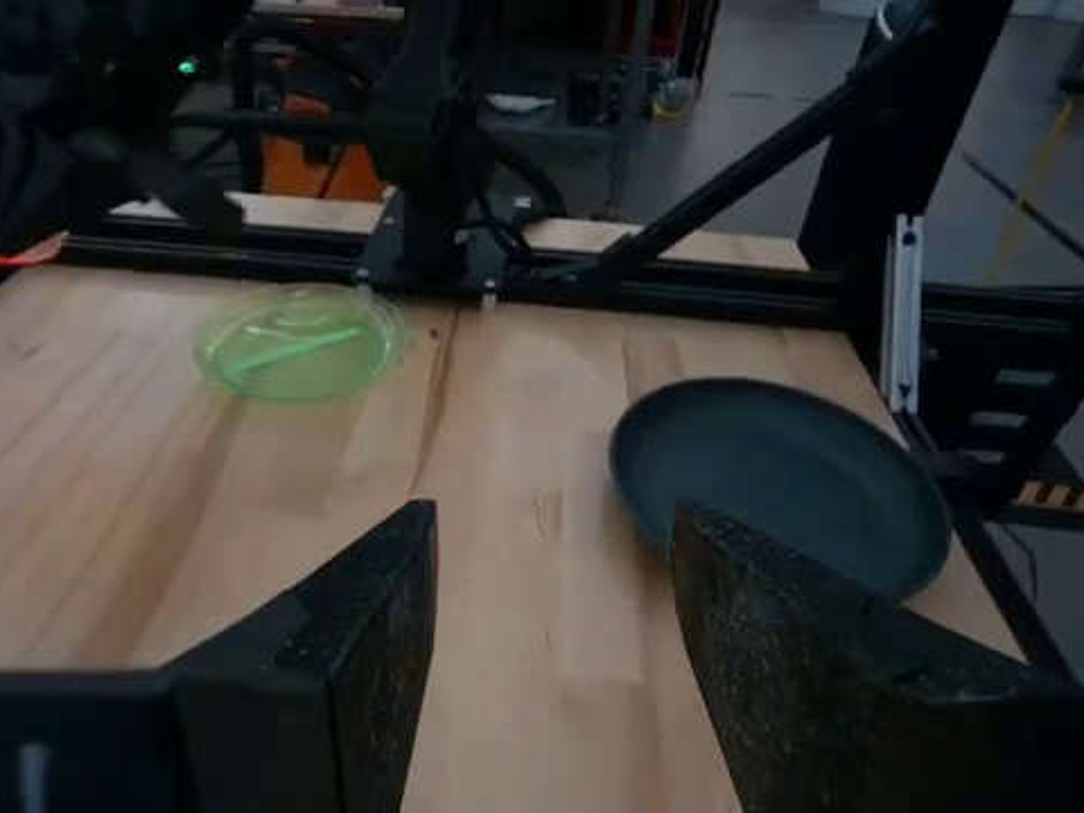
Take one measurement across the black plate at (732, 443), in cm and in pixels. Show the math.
Actual size: about 19.7 cm
Edges: (610, 448), (947, 513)
Size in pixels = sqrt((947 - 610)^2 + (513 - 448)^2) = 343 px
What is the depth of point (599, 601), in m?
0.39
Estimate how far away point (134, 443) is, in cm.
47.1
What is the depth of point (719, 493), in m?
0.46
